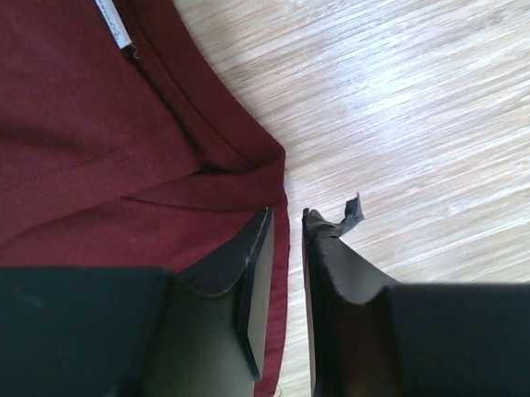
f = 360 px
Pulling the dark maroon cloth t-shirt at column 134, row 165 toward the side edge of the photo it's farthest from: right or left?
right
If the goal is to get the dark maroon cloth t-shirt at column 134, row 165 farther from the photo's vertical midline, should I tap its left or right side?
right
